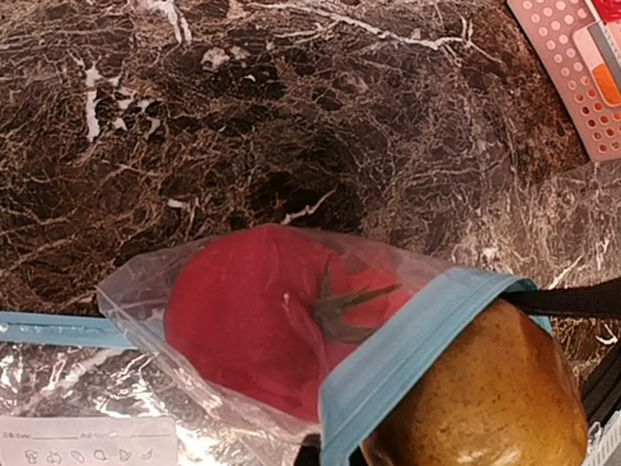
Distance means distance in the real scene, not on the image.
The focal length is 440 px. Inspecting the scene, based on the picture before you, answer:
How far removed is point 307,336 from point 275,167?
0.401 ft

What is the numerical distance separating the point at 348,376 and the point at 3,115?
19.4 centimetres

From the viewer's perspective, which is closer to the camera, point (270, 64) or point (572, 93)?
point (270, 64)

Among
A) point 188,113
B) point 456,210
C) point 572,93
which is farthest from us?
point 572,93

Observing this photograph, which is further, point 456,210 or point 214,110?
point 456,210

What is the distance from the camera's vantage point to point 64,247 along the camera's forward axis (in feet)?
0.580

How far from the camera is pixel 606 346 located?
1.228 ft

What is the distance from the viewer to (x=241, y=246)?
0.470 feet

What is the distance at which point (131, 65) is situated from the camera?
0.198 m

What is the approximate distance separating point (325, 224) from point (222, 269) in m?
0.108

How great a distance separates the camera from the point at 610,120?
1.118 ft

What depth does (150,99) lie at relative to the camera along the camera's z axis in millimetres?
201

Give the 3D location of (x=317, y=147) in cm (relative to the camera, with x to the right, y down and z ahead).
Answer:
(0.4, -4.8, 24.1)

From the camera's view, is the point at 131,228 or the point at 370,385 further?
the point at 131,228

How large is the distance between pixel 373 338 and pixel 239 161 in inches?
6.11

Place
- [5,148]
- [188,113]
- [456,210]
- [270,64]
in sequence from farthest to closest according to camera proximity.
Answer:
[456,210]
[270,64]
[188,113]
[5,148]

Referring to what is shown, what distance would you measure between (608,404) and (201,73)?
0.492 metres

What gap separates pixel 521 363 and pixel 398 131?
8.15 inches

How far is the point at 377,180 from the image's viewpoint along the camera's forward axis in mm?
258

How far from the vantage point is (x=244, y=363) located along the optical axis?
12.3cm

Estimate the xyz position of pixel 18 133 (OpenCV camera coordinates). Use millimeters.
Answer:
(-138, -46, 170)

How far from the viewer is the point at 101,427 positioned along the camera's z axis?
173 mm

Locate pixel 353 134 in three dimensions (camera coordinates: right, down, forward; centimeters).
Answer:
(2.5, -5.8, 25.4)
